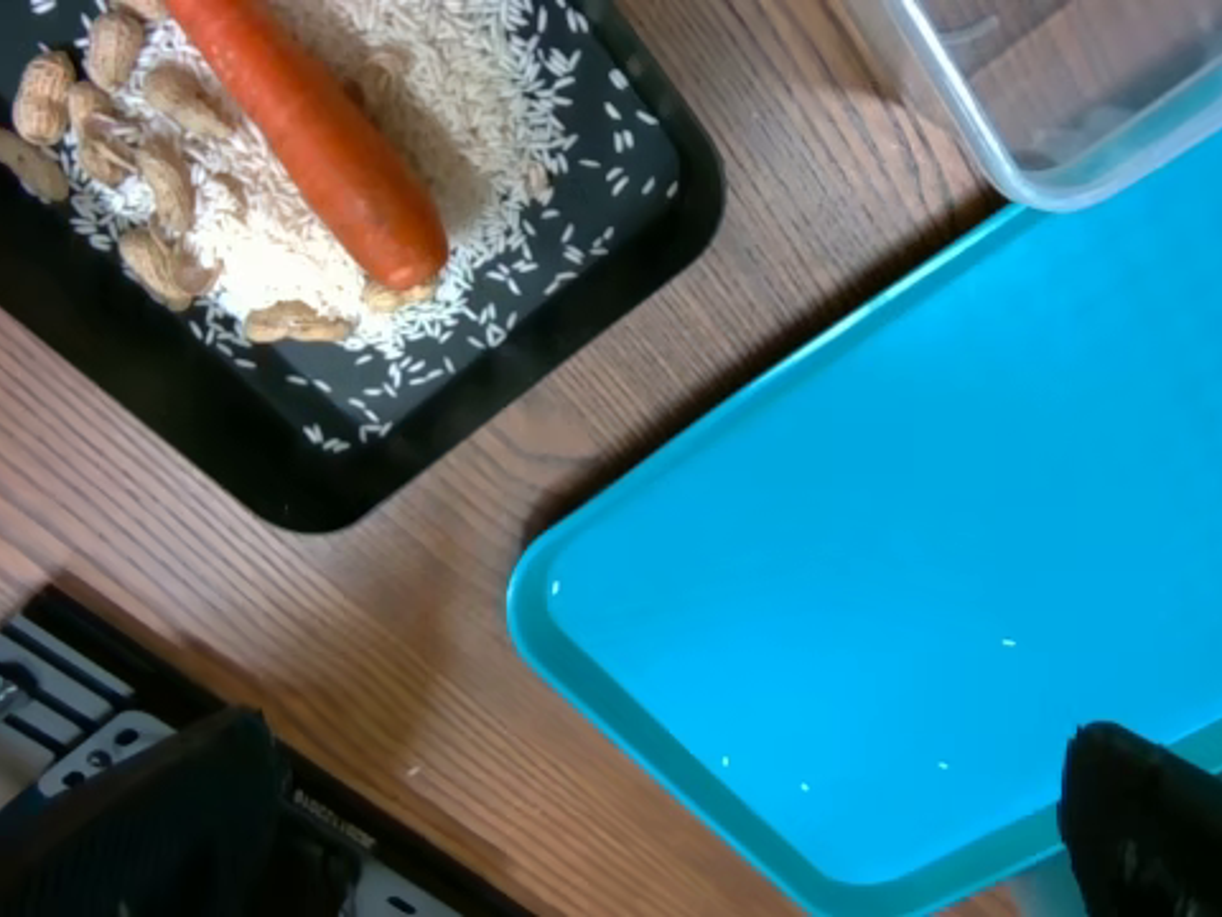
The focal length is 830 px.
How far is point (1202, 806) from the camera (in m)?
0.072
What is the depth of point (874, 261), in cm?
28.4
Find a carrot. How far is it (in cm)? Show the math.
Position in the image: (367, 194)
Edges: (281, 156), (350, 99)
Apparent size = sqrt((350 - 281)**2 + (156 - 99)**2) = 89 px
True size ~ 2.5 cm
Depth = focal length * true size / apparent size = 830 * 2.5 / 89 = 23.3 cm
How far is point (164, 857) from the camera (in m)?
0.075
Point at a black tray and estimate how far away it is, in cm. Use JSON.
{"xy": [243, 416], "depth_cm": 28.4}
